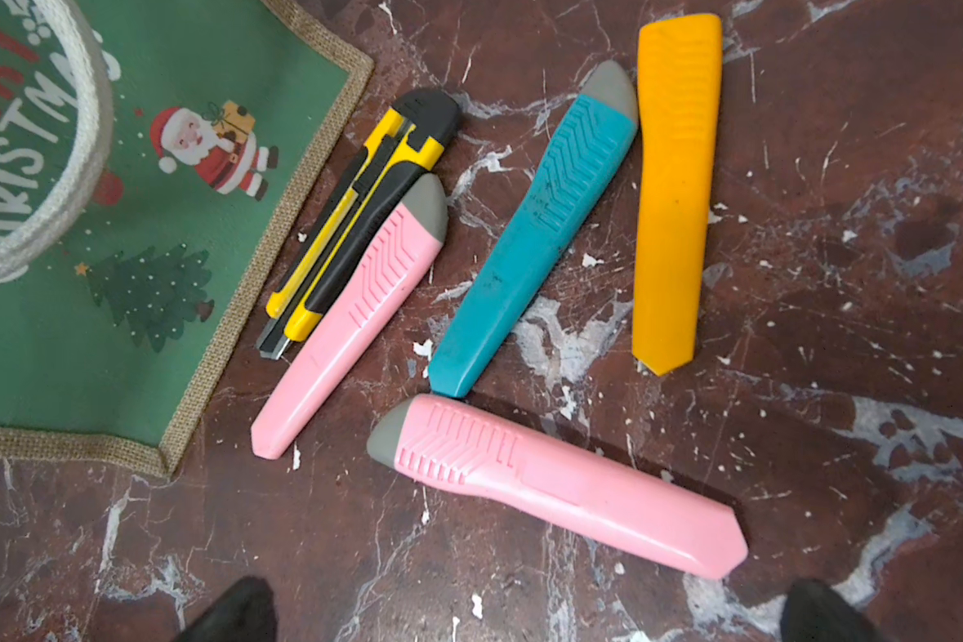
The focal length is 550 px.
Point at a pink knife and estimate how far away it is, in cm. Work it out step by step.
Pixel: (440, 442)
Endpoints: (380, 422), (746, 545)
Size in the image = √((746 − 380)² + (545 − 422)²) = 386 px
Real size ≈ 15.4 cm
Distance = focal length × real size ÷ size in the image = 550 × 15.4 ÷ 386 = 21.9 cm
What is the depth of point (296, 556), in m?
0.268
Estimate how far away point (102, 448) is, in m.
0.293
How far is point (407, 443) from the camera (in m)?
0.240
